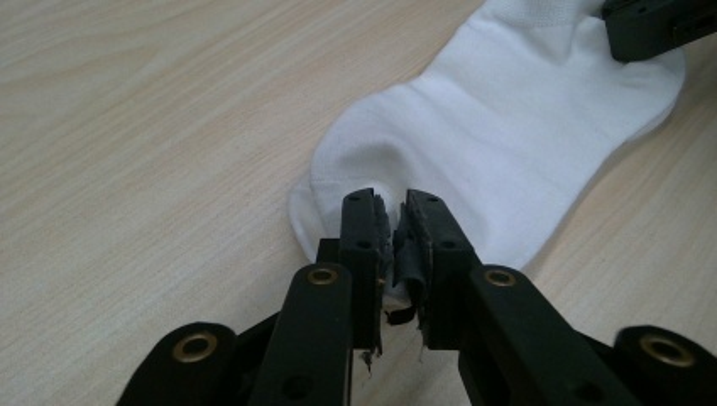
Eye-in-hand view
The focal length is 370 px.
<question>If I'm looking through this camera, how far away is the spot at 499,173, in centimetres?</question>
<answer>13.7</answer>
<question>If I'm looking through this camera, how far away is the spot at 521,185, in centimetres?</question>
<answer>13.5</answer>
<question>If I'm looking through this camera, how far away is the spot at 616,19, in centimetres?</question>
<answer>15.7</answer>
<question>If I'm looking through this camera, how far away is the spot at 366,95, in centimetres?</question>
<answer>16.2</answer>
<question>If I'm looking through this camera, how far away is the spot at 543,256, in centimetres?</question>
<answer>13.2</answer>
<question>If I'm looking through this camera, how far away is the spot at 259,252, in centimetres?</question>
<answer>12.8</answer>
